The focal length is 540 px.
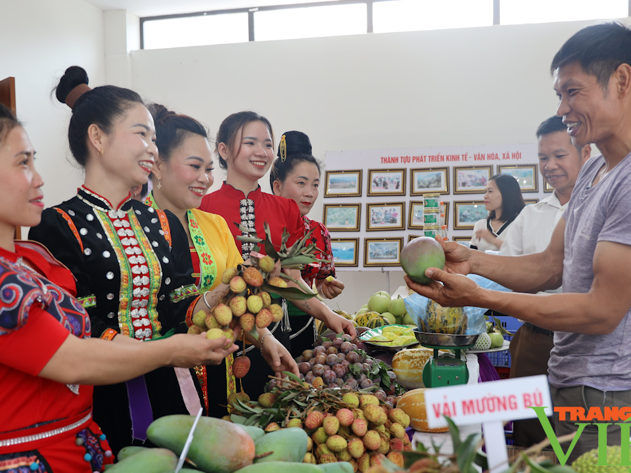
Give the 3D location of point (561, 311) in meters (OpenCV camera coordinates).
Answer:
(0.61, 0.18, 1.39)

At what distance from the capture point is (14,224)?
3.41 feet

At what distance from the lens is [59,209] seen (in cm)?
137

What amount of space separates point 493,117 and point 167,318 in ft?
17.1

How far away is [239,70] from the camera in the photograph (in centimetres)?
632

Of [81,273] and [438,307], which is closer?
[81,273]

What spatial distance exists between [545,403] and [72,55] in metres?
6.36

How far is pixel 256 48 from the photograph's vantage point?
20.6 ft

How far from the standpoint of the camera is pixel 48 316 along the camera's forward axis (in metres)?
0.95

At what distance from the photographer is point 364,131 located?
6147 millimetres

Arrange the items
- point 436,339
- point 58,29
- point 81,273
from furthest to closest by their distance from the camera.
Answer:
point 58,29
point 436,339
point 81,273

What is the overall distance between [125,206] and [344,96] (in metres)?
4.99

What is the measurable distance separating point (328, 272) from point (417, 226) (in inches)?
122

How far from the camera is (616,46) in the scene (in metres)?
1.42

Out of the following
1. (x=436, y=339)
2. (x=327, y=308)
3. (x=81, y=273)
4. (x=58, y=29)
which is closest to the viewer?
(x=81, y=273)

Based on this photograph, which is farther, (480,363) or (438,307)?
(480,363)

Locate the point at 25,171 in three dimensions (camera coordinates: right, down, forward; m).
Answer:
(-0.58, -0.13, 1.03)

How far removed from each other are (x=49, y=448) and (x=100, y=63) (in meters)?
6.37

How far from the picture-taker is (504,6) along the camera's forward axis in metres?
6.02

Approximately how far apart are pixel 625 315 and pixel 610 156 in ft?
1.38

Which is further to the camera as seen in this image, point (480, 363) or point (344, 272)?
point (344, 272)

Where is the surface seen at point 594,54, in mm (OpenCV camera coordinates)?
(705, -461, 1428)

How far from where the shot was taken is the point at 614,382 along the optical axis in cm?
142
